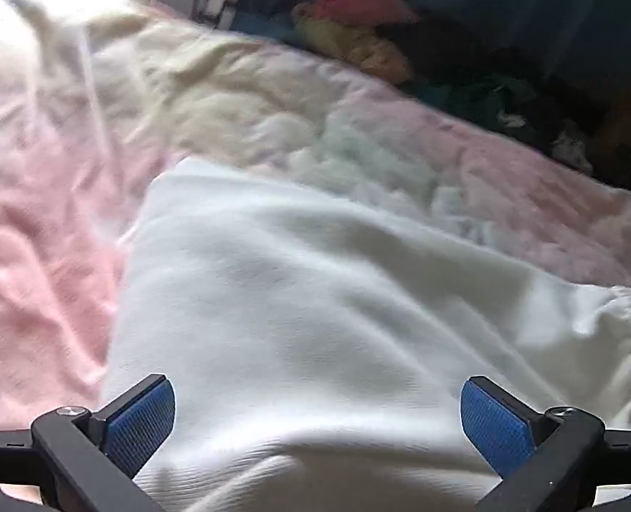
> how far is the spot at pixel (243, 167) from the spot at pixel (276, 160) in real life
Use cm. Leave out the unit.
3.8
> Check: the spot at pixel (528, 49) nearer than 200 centimetres to camera?
yes
> Checking: how far is the spot at pixel (276, 160) from my camera right now? Use cm. Leave out the unit.
46.3
> Give the 3D distance separating the spot at pixel (528, 49) and the spot at pixel (292, 114). Use cm. Leave out the unit.
148.9
> Depth of the spot at pixel (589, 77) from the viewer? Use cm. Leave out the unit.
173.3
> What's the distance between the spot at pixel (586, 97) and the spot at pixel (589, 77)? Use cm. Leave out the unit.
8.4
> Please tell me the depth of the spot at pixel (586, 97) as seen from the camera. Use cm. Leave out the unit.
173.0
> What's the distance from my viewpoint to the spot at pixel (292, 114)? Use cm. Leave out the unit.
53.2
